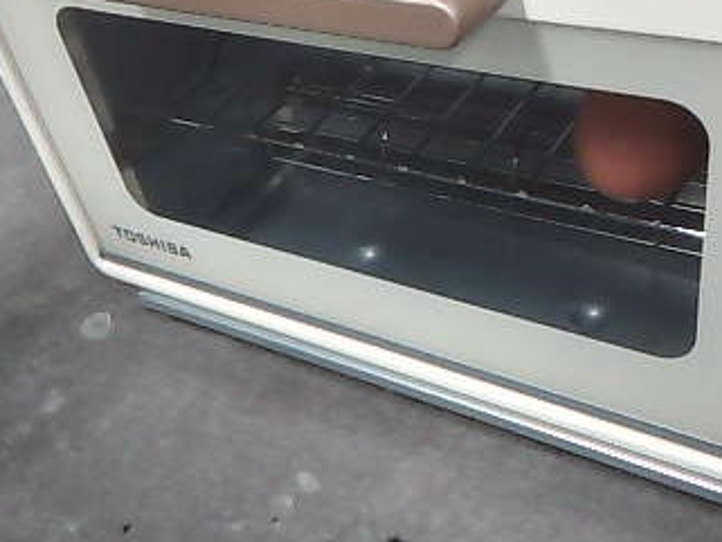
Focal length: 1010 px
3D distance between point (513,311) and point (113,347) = 202 mm
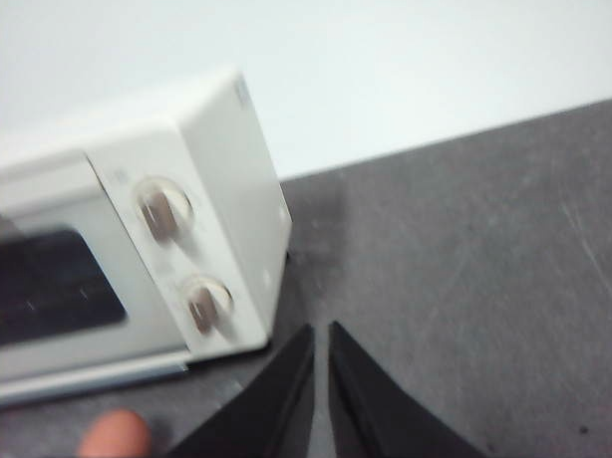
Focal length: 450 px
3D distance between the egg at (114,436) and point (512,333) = 284 mm
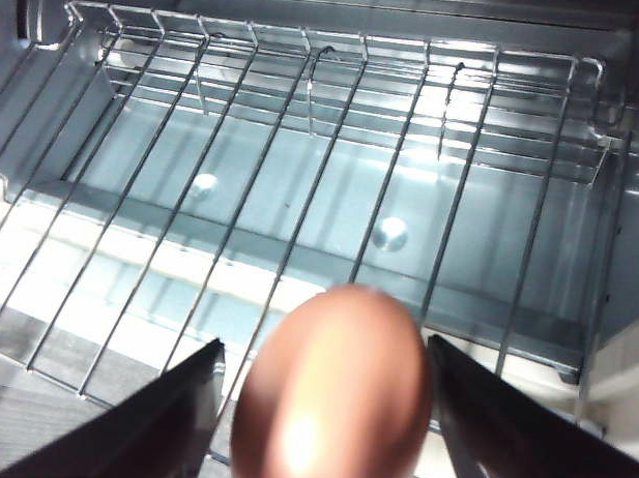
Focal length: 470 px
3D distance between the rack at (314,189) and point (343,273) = 48 mm
